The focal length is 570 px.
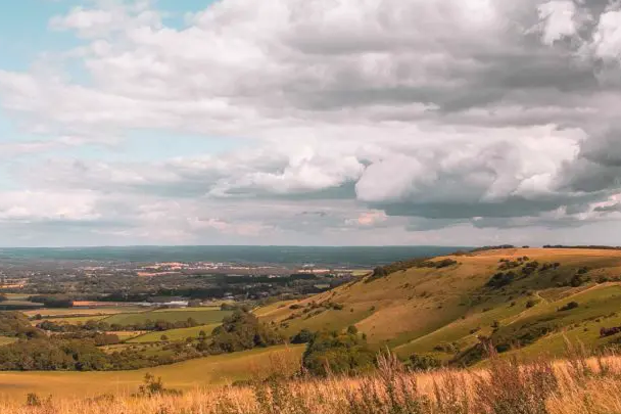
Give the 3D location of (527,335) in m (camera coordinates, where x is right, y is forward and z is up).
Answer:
(23.86, 60.35, -14.23)

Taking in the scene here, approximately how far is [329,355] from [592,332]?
2322 centimetres

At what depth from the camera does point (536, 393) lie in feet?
30.2

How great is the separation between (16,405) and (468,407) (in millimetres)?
10982

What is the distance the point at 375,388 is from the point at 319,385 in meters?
2.05

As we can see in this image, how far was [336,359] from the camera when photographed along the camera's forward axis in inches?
2007

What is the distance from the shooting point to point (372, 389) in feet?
31.1

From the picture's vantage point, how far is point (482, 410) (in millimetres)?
9129

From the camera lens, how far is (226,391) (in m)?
12.2

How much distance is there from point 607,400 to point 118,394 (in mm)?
10696

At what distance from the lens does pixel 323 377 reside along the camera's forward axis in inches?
524

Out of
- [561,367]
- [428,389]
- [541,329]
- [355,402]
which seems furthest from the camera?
[541,329]

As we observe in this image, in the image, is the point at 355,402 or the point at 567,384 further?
the point at 567,384

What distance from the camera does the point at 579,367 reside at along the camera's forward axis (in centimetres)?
1359

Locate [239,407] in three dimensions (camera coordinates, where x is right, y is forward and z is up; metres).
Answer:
(-1.30, 10.35, -3.73)

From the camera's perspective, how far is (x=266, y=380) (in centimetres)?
1123

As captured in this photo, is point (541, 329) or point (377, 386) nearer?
point (377, 386)

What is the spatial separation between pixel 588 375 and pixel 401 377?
6578 mm

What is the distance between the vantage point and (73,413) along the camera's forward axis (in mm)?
11101

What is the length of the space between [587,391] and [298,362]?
6006 millimetres

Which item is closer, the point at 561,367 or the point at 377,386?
the point at 377,386

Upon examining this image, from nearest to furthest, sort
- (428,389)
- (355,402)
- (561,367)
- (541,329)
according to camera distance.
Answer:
(355,402), (428,389), (561,367), (541,329)

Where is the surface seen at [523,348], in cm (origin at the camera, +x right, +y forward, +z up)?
(1893, 4874, -1259)
